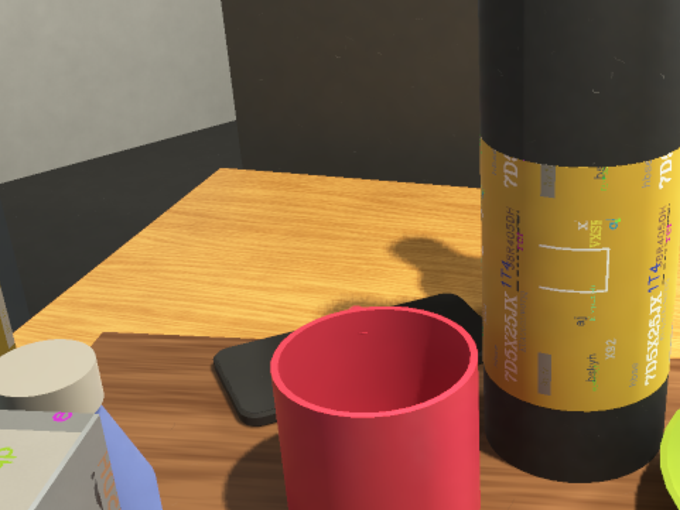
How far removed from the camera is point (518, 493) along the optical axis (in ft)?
1.501

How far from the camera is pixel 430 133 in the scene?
0.838 meters

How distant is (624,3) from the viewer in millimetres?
364

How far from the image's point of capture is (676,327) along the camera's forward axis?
57.5cm

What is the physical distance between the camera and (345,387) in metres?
0.475

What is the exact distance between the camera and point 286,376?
441mm

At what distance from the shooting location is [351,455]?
0.395m

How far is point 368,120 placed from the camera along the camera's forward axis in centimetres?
85.4

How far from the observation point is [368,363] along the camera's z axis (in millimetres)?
472
